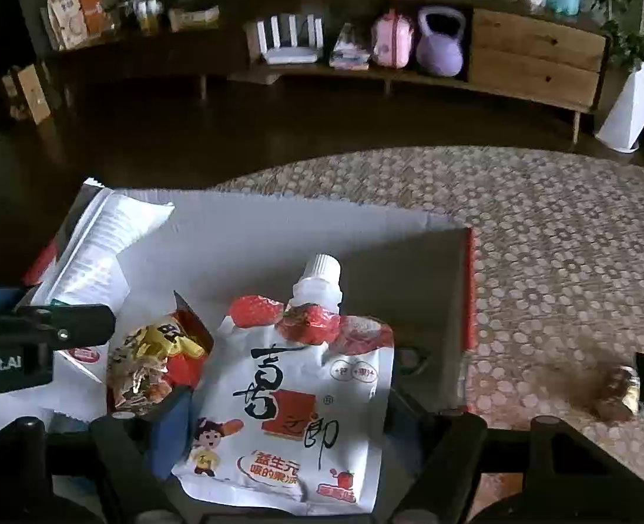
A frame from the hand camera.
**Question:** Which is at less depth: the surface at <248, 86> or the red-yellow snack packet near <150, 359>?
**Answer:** The red-yellow snack packet near <150, 359> is the nearer one.

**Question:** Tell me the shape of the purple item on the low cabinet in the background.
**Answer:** It is shaped like a kettlebell, with a rounded body and a looped handle on top.

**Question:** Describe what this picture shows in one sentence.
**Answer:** A white spouted pouch and other snack packets sit in an open box near a robot gripper, with a patterned surface beside it and a wooden cabinet behind.

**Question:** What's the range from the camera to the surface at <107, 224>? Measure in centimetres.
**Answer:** I'd say 18.5 cm.

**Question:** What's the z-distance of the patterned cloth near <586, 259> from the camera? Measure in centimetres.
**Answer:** 38.2 cm from the camera.

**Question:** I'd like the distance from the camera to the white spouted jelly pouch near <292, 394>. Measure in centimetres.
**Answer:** 13.0 cm, roughly.

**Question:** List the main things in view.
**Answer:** spouted pouch, snack packets, open box, gripper, patterned cloth, wooden cabinet, kettlebell, plant

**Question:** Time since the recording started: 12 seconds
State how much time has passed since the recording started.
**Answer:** 12 seconds

